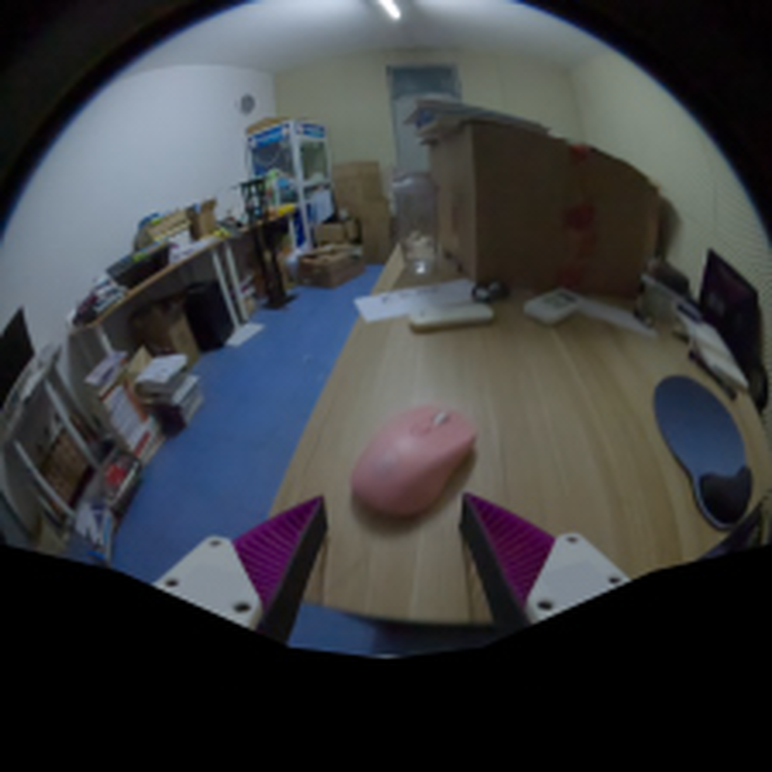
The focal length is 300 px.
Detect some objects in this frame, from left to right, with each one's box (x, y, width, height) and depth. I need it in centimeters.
1. large cardboard box: [131, 296, 69, 73]; 151.9 cm
2. black computer tower: [186, 283, 48, 69]; 183.2 cm
3. large cardboard box: [300, 248, 65, 42]; 252.4 cm
4. large cardboard box: [314, 224, 34, 21]; 297.2 cm
5. large cardboard box: [331, 162, 55, 55]; 271.4 cm
6. pink computer mouse: [352, 403, 124, 114]; 20.1 cm
7. white paper sheet: [355, 279, 117, 42]; 48.2 cm
8. large cardboard box: [358, 200, 35, 65]; 291.2 cm
9. clear plastic bottle: [393, 172, 45, 104]; 49.0 cm
10. white power strip: [410, 303, 83, 28]; 40.4 cm
11. large cardboard box: [431, 121, 227, 175]; 40.3 cm
12. white calculator: [524, 290, 58, 34]; 40.9 cm

